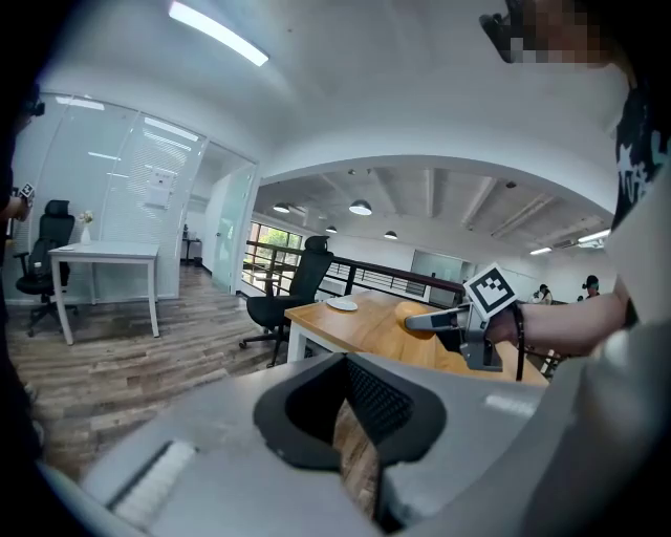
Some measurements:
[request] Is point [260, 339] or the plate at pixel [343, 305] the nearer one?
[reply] the plate at pixel [343, 305]
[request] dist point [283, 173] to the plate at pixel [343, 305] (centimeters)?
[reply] around 240 centimeters
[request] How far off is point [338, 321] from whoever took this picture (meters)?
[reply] around 0.57 meters
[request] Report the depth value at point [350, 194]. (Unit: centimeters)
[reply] around 525 centimeters
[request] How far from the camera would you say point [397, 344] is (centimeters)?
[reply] around 46 centimeters
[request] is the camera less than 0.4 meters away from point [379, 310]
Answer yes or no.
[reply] no
